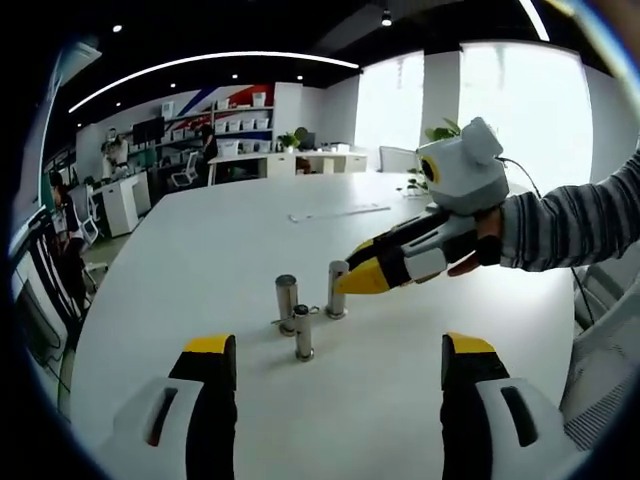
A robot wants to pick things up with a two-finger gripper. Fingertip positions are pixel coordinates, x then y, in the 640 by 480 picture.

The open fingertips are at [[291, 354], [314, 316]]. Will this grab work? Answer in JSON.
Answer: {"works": true}

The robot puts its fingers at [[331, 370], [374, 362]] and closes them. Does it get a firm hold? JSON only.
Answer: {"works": false, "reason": "misses"}

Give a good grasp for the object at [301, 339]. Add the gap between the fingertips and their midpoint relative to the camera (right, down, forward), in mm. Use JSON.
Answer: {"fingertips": [[282, 335], [322, 333]], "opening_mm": 34, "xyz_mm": [-26, 75, 166]}

